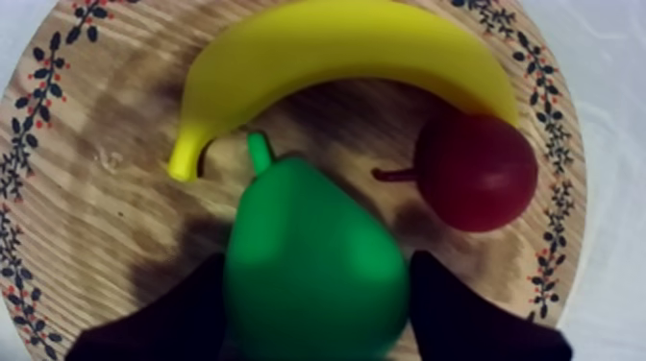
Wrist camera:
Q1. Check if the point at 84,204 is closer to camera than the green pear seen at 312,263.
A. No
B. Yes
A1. A

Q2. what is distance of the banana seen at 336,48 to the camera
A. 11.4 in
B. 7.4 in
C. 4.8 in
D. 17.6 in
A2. C

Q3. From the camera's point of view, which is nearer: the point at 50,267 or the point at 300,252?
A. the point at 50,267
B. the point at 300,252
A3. B

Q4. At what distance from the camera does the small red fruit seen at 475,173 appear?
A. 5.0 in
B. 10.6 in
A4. A

